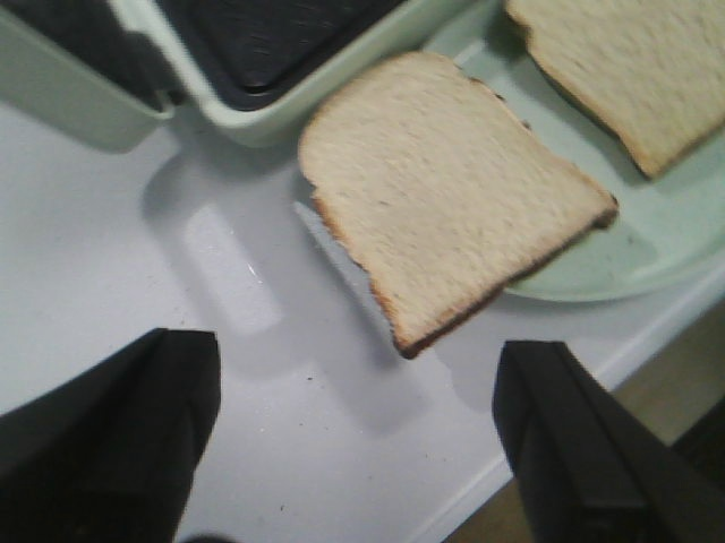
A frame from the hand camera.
Checking: how far is point (88,137) from my camera right now? In centimetres, please. Digits only.
23.4
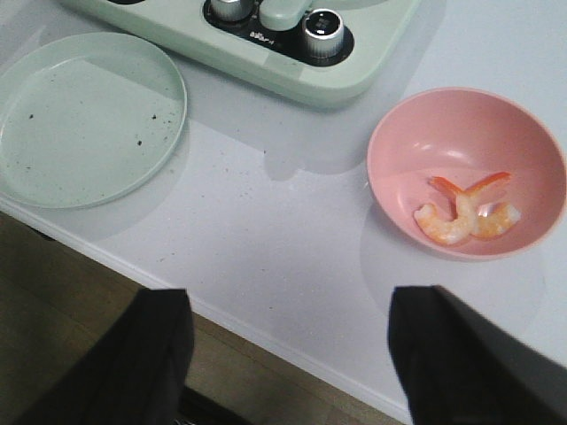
Checking: how far is point (67,283) from my camera right now? In centimetres, please. Digits only.
116.0
